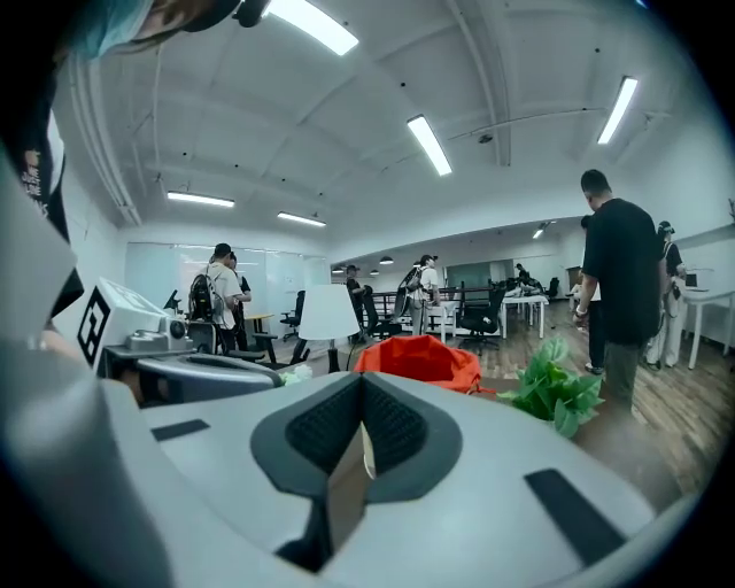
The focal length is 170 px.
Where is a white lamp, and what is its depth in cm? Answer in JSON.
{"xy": [326, 314], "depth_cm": 54.4}
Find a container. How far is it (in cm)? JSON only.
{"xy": [419, 358], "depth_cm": 32.5}
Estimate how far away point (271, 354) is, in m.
1.527
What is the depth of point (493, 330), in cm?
235.1
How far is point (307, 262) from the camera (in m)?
5.193
